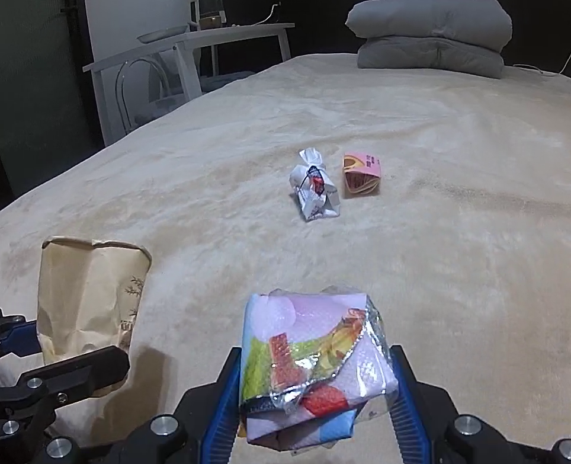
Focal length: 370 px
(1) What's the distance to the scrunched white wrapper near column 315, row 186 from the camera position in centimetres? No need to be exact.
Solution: 35 cm
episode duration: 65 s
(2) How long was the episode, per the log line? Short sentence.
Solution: The episode lasted 65 s.
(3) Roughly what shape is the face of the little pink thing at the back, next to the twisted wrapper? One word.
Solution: Square
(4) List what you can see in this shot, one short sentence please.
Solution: A shiny multicolored packet in the gripper, a brown paper bag, a twisted white wrapper, a small pink and orange box, a pale surface, a table or chair, and a stack of grey cushion-like items.
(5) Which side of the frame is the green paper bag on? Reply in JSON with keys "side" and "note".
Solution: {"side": "left", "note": "the paper bag is brown, not green"}
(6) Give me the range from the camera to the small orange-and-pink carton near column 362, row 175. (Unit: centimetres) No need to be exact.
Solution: 38 cm
